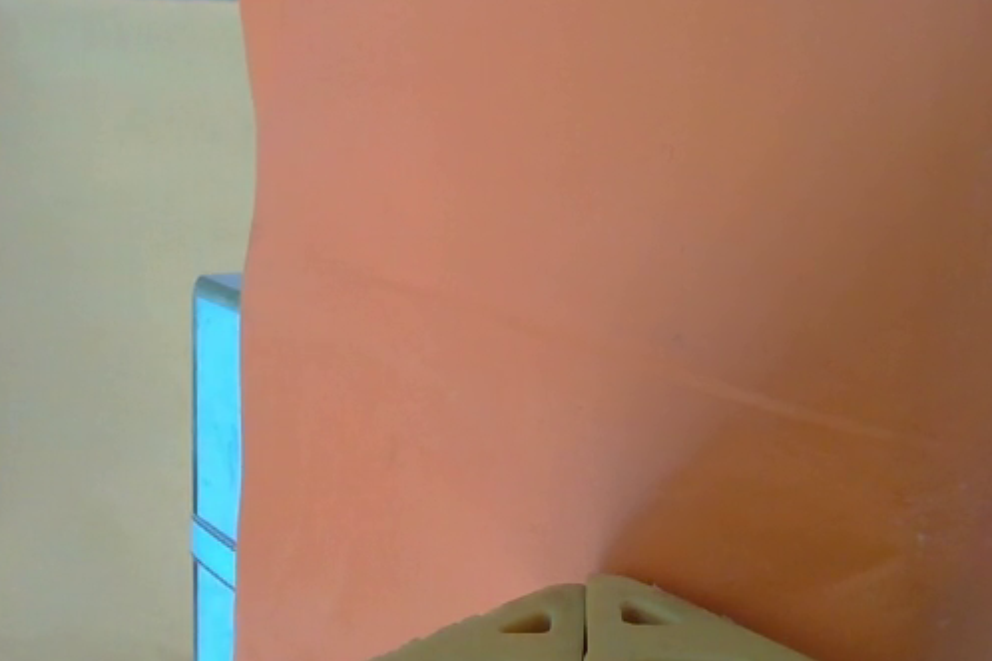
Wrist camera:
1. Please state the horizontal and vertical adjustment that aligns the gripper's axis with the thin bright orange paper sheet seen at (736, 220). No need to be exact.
2 cm right; 4 cm up.
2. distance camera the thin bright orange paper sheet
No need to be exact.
Roughly 9 cm.
